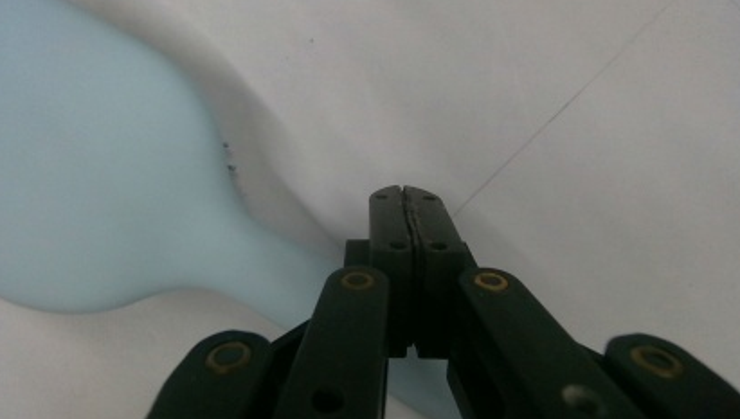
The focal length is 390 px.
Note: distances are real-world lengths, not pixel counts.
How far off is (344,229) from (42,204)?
77mm

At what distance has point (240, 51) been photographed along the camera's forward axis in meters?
0.13

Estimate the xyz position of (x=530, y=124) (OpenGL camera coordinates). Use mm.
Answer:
(53, 28, -129)

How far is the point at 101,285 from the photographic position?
108mm

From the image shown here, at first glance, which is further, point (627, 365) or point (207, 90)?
point (207, 90)

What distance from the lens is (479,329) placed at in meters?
0.06

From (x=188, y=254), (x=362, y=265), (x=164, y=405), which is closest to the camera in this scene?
(x=164, y=405)

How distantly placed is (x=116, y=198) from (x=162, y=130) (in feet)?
0.06

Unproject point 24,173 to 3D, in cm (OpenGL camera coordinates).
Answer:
(-7.6, 0.8, -8.5)

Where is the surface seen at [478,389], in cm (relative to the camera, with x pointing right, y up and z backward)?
(1.8, -3.0, -6.6)

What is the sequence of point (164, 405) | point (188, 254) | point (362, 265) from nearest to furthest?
point (164, 405) < point (362, 265) < point (188, 254)

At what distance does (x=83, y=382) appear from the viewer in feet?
0.41

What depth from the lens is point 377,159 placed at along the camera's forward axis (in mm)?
128

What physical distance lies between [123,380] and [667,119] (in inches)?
7.80

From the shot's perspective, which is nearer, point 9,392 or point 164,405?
point 164,405

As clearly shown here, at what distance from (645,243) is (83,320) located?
18.5 centimetres

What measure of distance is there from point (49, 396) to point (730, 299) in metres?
0.22

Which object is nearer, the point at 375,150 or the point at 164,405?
the point at 164,405

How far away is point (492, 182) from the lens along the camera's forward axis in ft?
0.42

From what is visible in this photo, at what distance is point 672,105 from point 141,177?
6.27 inches

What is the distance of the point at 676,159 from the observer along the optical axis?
0.422 ft

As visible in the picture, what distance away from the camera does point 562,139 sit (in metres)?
0.13

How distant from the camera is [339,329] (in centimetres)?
6.0
